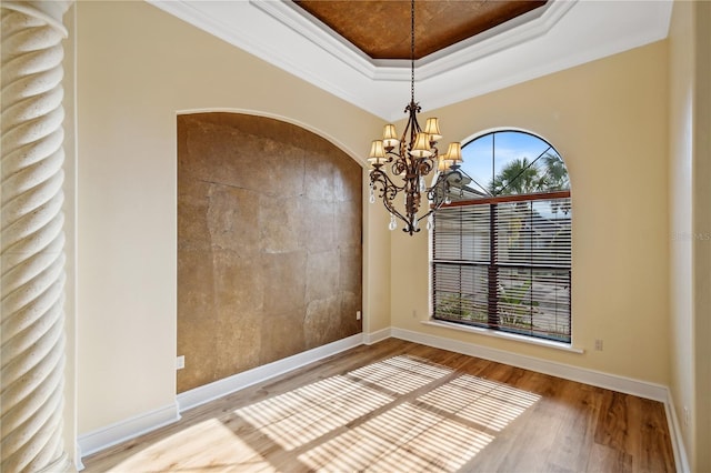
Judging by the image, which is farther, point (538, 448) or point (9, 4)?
point (538, 448)

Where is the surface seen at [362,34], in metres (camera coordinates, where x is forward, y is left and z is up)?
(3.35, -0.08, 2.14)

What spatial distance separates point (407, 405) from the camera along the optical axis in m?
2.90

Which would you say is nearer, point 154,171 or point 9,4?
point 9,4

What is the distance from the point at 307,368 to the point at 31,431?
2398 mm

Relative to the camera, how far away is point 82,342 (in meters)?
2.20

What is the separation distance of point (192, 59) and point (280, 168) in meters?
1.27

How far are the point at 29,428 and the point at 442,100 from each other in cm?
493

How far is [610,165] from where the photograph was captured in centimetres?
318

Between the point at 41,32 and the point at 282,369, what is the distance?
131 inches

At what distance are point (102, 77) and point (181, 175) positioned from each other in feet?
2.80

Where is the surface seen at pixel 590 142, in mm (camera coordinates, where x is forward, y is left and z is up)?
(3293, -2454, 980)

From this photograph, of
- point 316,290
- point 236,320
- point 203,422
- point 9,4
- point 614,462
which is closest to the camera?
point 9,4

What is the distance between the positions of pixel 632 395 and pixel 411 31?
4210 millimetres

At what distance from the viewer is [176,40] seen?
2664mm

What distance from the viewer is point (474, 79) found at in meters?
3.85

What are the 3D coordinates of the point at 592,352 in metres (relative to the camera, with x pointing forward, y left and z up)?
(3.26, -2.45, -1.20)

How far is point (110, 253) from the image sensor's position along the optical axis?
232cm

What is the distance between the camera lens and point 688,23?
6.19 ft

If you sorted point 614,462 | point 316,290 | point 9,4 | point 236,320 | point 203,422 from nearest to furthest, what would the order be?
1. point 9,4
2. point 614,462
3. point 203,422
4. point 236,320
5. point 316,290

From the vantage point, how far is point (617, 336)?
3131mm

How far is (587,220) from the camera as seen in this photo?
3.31 meters
